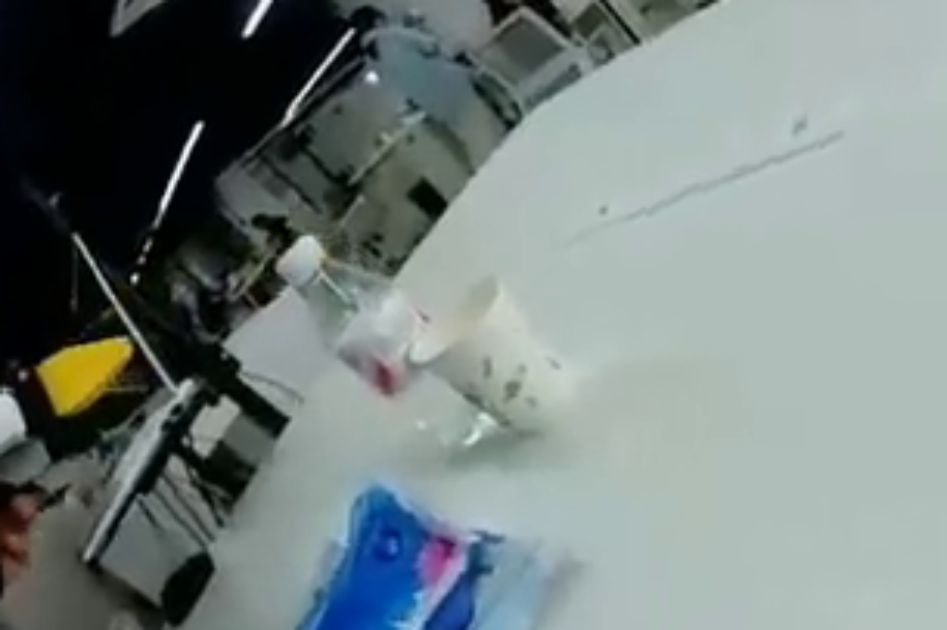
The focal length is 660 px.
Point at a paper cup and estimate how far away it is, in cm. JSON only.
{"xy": [482, 349], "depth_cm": 36.2}
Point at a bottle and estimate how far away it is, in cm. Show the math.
Pixel: (364, 318)
Opposite edges: (325, 339), (384, 279)
Size in pixels = √((384 − 325)² + (339 − 279)²) = 84 px
Physical size ≈ 5.3 cm
Depth = focal length × physical size / size in pixels = 660 × 5.3 / 84 = 41.6 cm
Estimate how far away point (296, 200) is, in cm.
527.1
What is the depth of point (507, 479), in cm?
38.6
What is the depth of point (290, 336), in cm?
228.4
